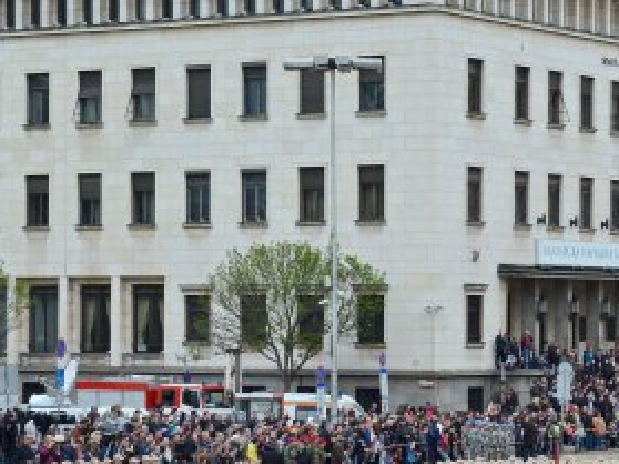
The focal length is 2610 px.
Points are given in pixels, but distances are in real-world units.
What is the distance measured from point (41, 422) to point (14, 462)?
24.9ft

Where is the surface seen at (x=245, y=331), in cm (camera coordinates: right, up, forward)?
(-193, -301, 7895)

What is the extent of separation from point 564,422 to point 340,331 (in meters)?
13.0

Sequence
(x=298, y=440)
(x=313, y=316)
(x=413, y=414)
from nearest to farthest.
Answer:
1. (x=298, y=440)
2. (x=413, y=414)
3. (x=313, y=316)

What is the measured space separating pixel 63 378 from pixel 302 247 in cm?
1204

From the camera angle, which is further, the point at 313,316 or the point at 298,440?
the point at 313,316

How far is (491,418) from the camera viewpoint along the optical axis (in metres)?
68.0

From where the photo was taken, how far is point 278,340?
79715mm

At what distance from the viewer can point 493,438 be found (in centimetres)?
6392

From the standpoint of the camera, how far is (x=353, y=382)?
80116mm

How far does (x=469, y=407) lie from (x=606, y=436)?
9894mm

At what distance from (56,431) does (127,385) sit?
16447mm

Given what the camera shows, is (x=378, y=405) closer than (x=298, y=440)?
No

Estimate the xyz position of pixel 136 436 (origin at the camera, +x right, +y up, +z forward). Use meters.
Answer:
(-3.55, -4.19, 53.99)

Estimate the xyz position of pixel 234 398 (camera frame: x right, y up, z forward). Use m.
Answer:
(-2.08, -4.61, 72.67)

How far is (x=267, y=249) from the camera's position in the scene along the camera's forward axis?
260 feet

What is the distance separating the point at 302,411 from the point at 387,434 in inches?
366

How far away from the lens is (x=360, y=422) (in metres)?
61.4

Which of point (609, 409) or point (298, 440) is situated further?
point (609, 409)

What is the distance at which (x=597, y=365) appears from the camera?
258ft

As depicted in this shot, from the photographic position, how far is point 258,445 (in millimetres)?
54575

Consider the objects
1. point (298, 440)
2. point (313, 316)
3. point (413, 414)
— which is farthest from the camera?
point (313, 316)

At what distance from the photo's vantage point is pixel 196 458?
2076 inches
